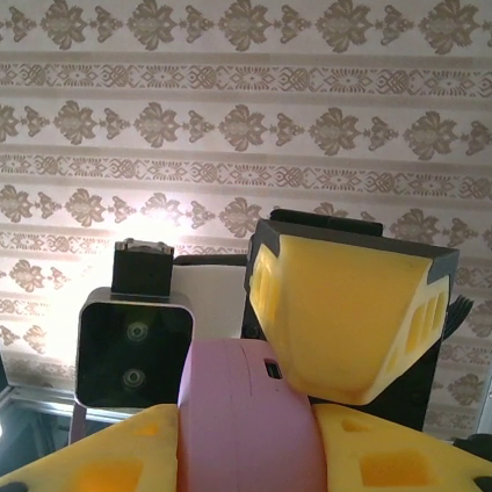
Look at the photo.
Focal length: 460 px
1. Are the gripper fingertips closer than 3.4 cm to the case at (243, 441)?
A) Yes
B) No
A)
